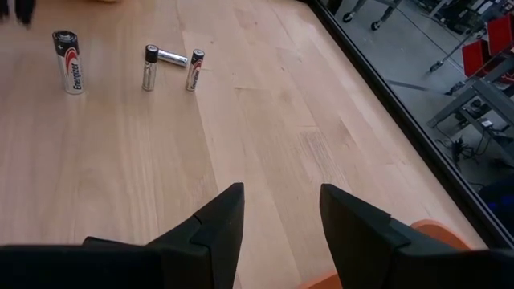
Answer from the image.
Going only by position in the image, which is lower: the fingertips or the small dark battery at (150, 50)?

The fingertips.

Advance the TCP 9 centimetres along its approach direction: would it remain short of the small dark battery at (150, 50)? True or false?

True.

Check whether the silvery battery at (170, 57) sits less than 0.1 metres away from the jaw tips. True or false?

False.

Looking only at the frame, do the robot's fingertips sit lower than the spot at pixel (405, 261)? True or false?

False.

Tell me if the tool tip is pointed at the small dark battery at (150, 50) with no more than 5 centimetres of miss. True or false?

False.

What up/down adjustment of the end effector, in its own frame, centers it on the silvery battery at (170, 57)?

Up 4.7 centimetres.

